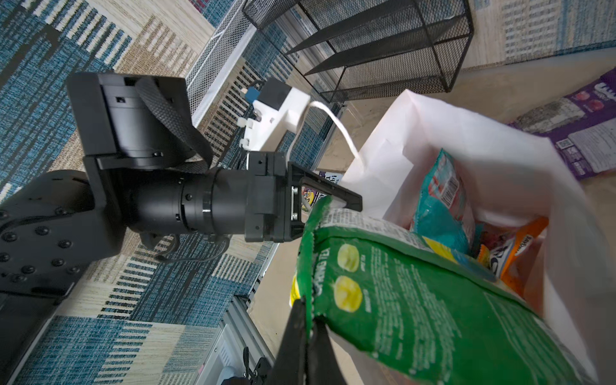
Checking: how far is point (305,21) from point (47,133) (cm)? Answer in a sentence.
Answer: It's about 59.7 cm.
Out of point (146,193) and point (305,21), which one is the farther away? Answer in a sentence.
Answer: That would be point (305,21).
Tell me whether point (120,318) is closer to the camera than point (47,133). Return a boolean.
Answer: false
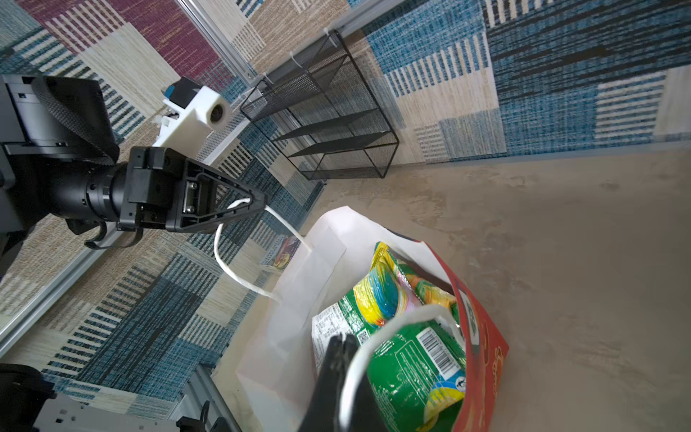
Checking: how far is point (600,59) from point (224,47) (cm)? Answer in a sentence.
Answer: It's about 86.0 cm.
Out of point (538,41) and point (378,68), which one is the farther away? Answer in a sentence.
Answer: That would be point (378,68).
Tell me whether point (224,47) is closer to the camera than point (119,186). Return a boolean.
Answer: false
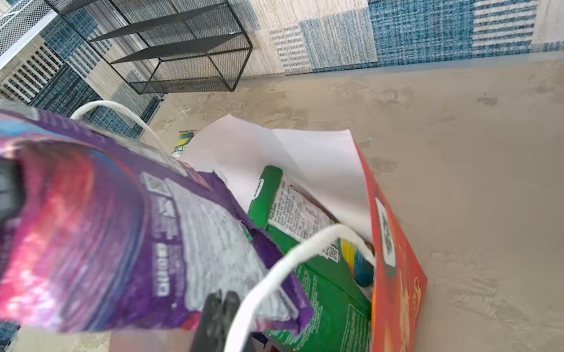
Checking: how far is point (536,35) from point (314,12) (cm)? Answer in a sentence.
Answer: It's about 32.6 cm.
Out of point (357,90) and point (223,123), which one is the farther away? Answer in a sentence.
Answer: That would be point (357,90).
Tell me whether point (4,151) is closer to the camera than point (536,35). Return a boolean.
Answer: true
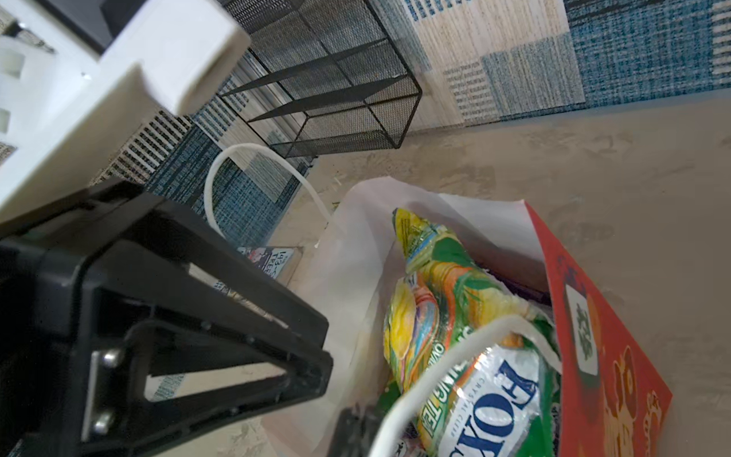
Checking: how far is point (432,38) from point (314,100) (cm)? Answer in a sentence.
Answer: It's about 26.1 cm.
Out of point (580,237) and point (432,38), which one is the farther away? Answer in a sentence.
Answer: That would be point (432,38).
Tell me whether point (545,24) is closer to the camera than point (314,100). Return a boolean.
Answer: true
